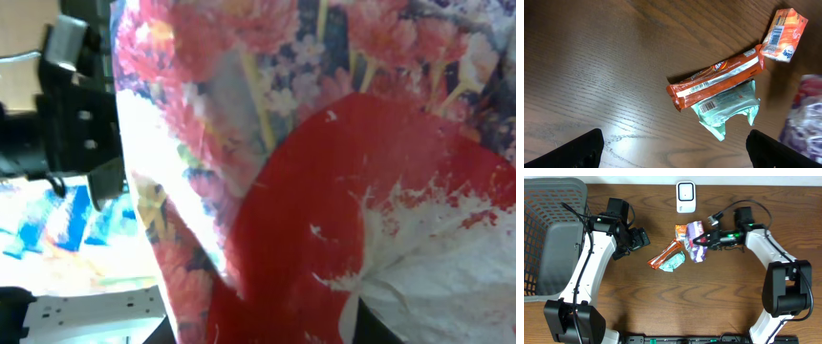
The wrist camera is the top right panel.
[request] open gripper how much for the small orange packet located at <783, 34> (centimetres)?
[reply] Probably around 5 cm.
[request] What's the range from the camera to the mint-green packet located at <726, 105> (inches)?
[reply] I'd say 10 in.
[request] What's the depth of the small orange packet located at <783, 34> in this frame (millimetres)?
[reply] Close to 230 mm.
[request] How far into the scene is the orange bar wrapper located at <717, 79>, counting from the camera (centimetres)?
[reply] 24 cm from the camera.
